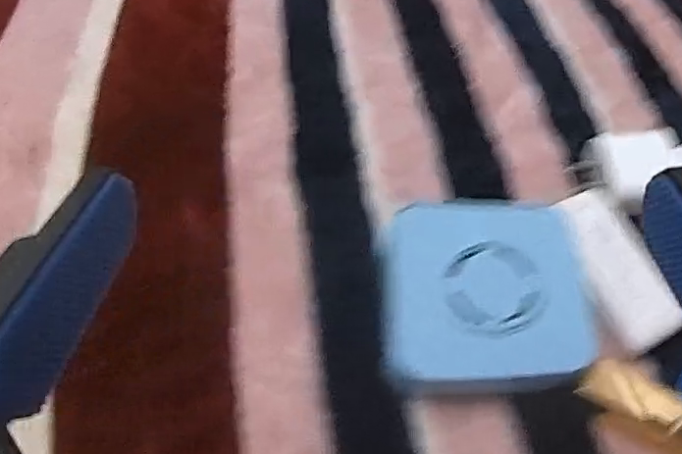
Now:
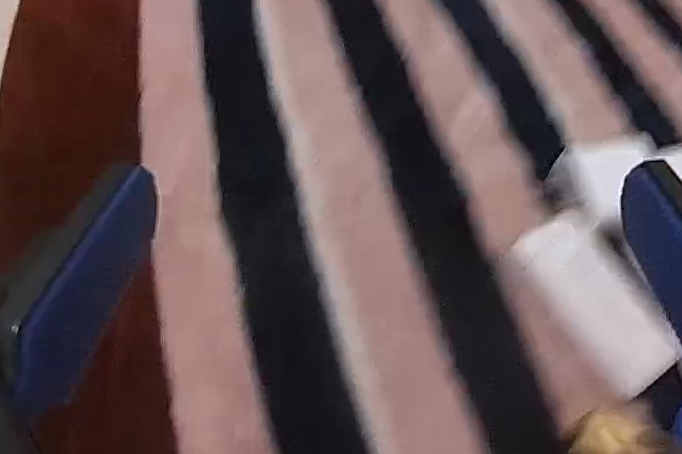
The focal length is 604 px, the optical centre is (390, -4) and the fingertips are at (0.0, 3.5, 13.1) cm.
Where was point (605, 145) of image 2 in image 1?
[634, 135]
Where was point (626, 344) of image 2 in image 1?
[637, 304]
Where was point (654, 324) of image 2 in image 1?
[664, 288]
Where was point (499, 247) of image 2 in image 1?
[531, 214]
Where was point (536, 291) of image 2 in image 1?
[559, 252]
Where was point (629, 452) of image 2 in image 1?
[637, 409]
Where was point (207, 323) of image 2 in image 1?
[271, 260]
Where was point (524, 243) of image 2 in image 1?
[553, 212]
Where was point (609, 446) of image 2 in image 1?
[617, 399]
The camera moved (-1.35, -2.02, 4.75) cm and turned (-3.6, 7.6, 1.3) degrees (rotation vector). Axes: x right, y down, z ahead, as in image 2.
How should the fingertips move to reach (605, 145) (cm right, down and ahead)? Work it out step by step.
In image 1: (634, 135)
Lens distortion: too large to triangulate
Depth: about 29.4 cm
Right of the camera: about 11.2 cm
Down from the camera: about 7.8 cm
From the fingertips = (right, down, depth) - fingertips = (11.2, 7.8, 29.4) - (0.0, 3.5, 13.1) = (11.2, 4.3, 16.3) cm
Between the fingers? no
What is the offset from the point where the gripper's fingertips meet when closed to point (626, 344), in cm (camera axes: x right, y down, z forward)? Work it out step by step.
In image 1: (637, 304)
Lens distortion: too large to triangulate
Depth: about 19.5 cm
Right of the camera: about 9.3 cm
Down from the camera: about 13.7 cm
From the fingertips = (right, down, depth) - fingertips = (9.3, 13.7, 19.5) - (0.0, 3.5, 13.1) = (9.3, 10.2, 6.4) cm
Between the fingers? no
